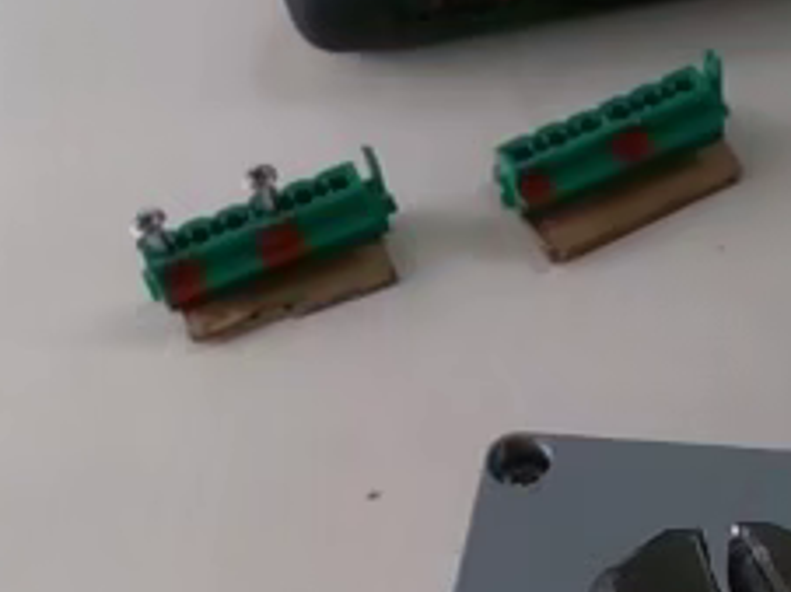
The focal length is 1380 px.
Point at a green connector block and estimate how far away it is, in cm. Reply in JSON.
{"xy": [673, 117], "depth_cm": 26.5}
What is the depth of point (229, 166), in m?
0.29
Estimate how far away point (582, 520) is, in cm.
16.0
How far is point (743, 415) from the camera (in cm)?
24.2
